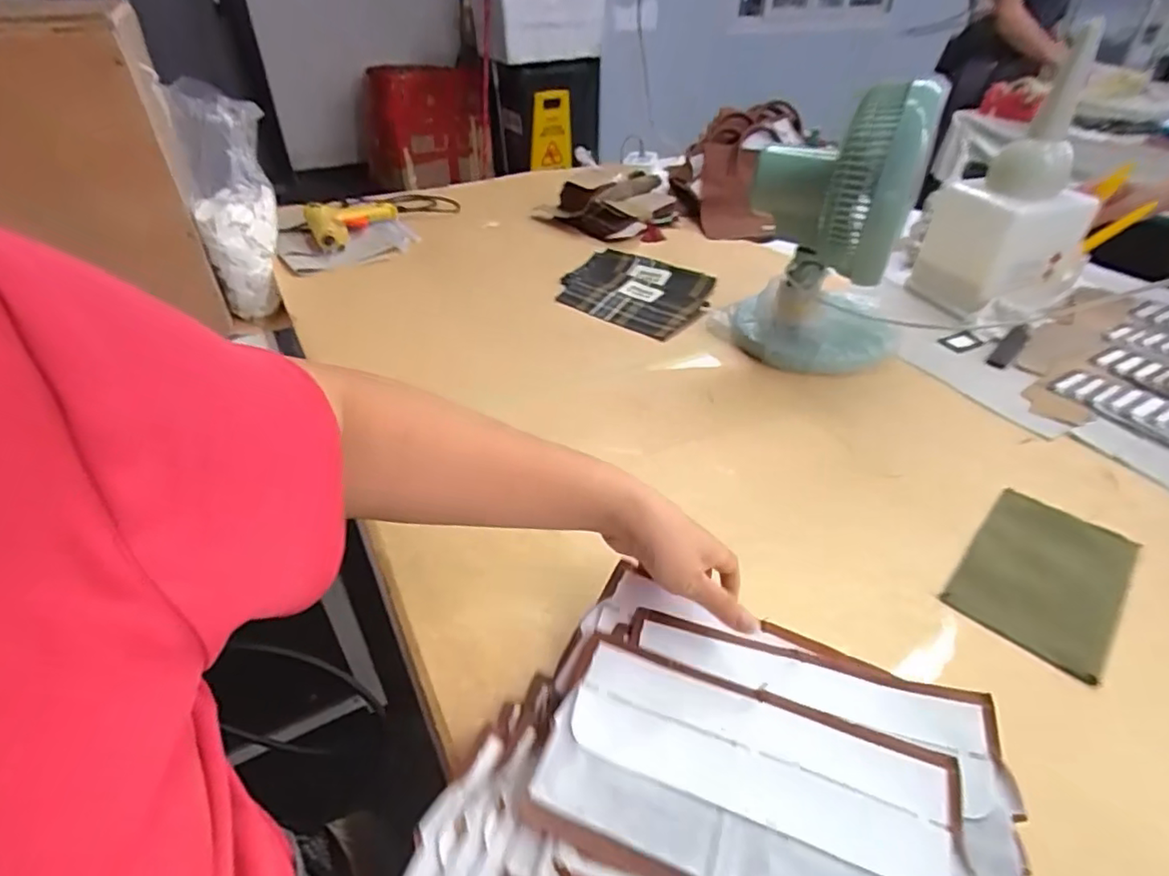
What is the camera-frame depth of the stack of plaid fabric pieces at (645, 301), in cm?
96.2
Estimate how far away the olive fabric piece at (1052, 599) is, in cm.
49.9
